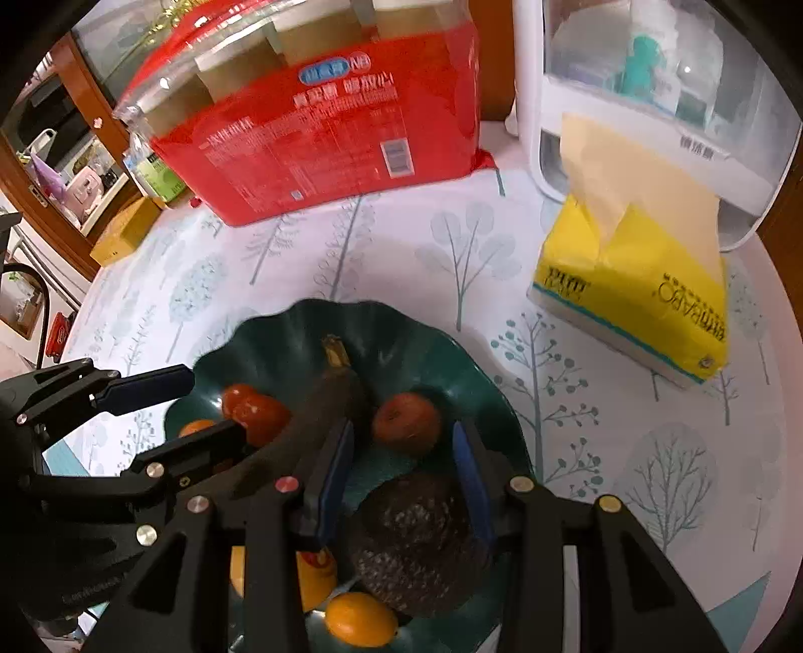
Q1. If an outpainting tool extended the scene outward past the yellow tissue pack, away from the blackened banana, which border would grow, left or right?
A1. right

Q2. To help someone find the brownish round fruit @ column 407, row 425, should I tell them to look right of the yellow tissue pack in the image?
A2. no

